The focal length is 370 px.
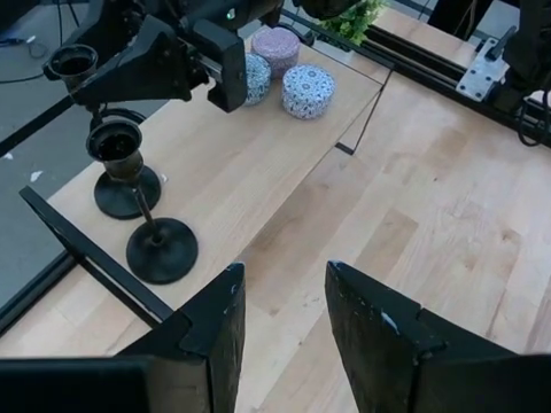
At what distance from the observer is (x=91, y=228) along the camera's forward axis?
0.36 meters

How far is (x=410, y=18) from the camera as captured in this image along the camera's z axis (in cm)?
82.7

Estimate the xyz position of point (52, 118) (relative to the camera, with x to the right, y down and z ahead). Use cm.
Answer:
(-103.9, -40.8, 164.8)

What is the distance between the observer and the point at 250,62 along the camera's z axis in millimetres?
447

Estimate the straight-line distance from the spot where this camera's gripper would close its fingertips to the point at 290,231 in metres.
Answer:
0.44

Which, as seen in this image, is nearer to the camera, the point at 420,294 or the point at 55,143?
the point at 420,294

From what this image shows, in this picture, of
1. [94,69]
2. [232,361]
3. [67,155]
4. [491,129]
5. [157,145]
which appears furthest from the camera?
[67,155]

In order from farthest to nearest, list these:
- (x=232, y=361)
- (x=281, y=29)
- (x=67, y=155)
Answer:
1. (x=67, y=155)
2. (x=281, y=29)
3. (x=232, y=361)

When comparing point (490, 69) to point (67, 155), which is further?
point (67, 155)

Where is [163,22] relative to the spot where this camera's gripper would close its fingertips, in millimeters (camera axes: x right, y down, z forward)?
(-75, -140, 126)

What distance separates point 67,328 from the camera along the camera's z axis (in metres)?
0.44

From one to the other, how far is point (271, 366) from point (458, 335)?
0.43 m

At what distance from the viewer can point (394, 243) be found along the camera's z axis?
1.831ft

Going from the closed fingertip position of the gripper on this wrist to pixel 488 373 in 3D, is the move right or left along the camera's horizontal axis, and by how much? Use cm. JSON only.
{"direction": "right", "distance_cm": 2.3}

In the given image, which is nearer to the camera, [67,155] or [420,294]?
[420,294]

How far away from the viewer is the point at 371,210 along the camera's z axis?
1.912 feet

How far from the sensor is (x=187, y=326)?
0.07m

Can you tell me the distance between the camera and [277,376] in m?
0.45

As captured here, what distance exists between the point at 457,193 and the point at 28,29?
91.44 inches

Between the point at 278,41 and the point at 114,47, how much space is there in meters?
0.24

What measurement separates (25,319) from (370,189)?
519 mm

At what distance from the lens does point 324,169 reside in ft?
2.01

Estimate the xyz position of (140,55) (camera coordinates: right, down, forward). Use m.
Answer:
(-0.089, -0.099, 0.238)

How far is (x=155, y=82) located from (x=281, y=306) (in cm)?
33.4

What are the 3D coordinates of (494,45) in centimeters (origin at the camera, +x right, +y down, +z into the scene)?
(43.7, -32.4, 77.6)

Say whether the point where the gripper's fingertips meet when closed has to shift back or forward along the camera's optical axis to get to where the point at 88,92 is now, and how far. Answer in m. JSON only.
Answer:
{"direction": "forward", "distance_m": 0.129}

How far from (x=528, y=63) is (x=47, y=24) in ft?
7.52
